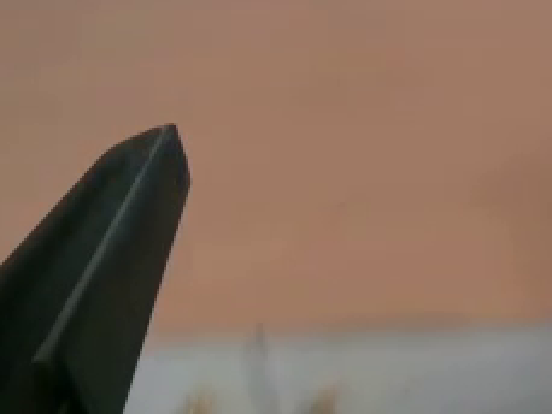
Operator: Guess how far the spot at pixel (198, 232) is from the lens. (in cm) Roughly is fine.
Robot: Looks like 53 cm.
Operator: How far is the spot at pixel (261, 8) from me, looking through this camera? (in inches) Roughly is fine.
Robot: I'd say 32 in.
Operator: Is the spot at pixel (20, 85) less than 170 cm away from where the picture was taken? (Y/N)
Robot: Y.
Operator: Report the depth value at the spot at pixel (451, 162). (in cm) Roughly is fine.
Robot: It's 55 cm away.
